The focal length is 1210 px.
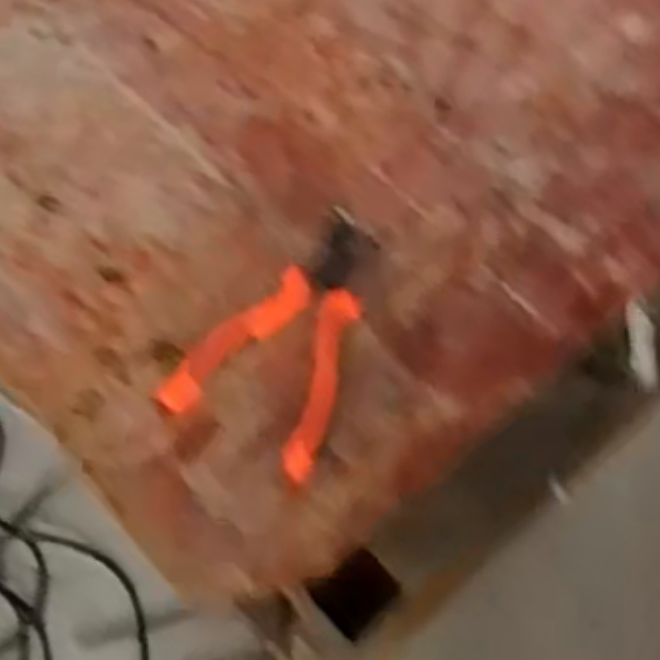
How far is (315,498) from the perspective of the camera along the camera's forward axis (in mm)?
687

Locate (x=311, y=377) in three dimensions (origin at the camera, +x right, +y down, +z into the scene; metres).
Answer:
(-0.011, 0.028, 0.709)

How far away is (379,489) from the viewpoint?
682 millimetres

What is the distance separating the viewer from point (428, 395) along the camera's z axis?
28.66 inches

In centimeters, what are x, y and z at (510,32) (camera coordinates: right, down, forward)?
(12.7, -21.1, 86.2)

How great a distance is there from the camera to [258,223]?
30.42 inches

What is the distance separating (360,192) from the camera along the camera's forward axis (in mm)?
794

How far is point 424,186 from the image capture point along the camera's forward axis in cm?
80.0

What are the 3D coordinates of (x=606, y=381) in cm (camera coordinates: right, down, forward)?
(17.4, 3.3, 76.9)

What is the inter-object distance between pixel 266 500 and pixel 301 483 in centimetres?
2.3

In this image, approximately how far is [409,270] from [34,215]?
243 millimetres

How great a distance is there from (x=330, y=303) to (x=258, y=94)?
0.611 feet

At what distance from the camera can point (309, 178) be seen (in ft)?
2.613

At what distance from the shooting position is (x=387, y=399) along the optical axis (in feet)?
2.385

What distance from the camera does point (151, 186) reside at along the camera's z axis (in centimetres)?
78.7

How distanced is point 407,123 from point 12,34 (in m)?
0.281
